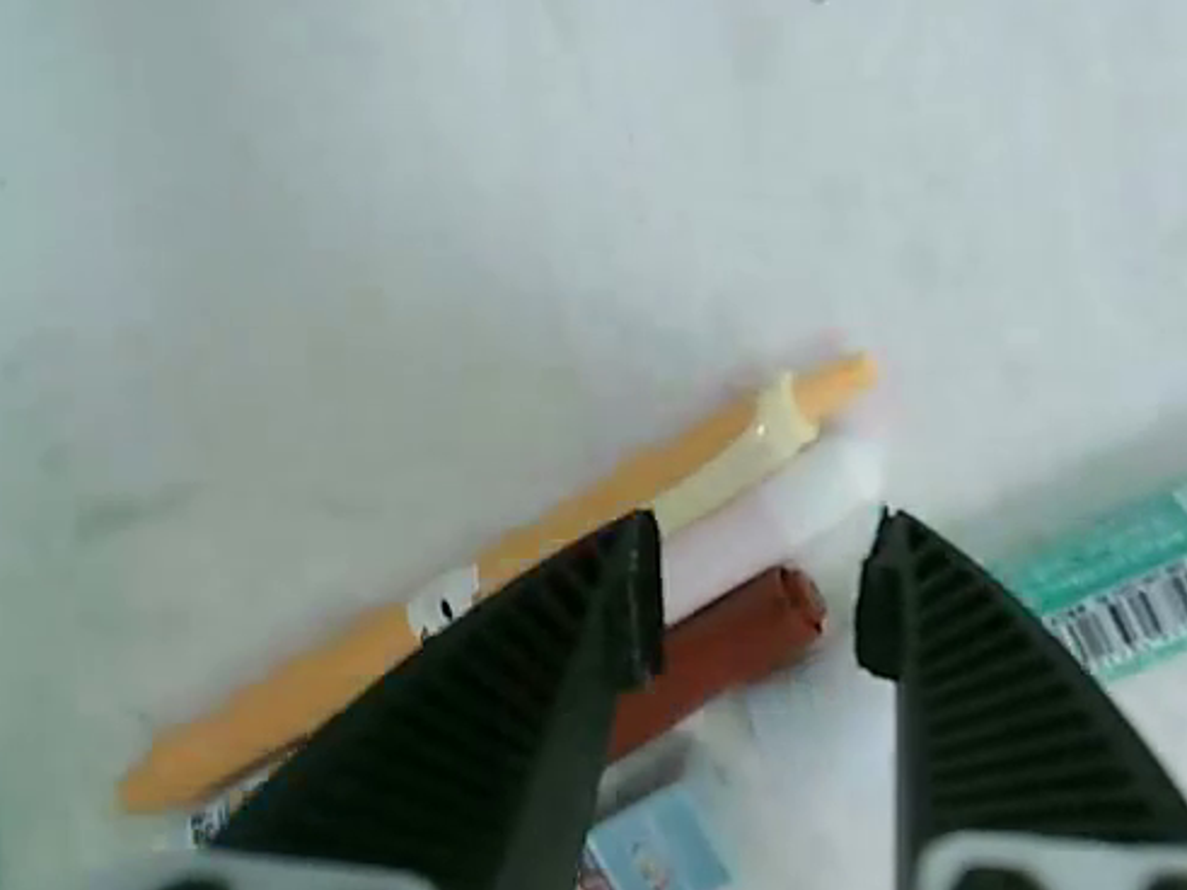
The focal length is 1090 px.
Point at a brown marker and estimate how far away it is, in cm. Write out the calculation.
Pixel: (733, 646)
Opposite edges: (683, 620), (723, 692)
Apparent size = √((723 − 683)² + (692 − 620)²) = 82 px
Real size ≈ 1.2 cm
Distance = focal length × real size / apparent size = 1090 × 1.2 / 82 = 16.0 cm
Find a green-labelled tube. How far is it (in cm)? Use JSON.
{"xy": [1154, 559], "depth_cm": 14.6}
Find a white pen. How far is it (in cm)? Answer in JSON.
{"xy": [769, 513], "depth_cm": 17.2}
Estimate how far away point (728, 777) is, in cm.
17.8
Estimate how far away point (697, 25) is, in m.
0.175
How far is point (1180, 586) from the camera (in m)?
0.145
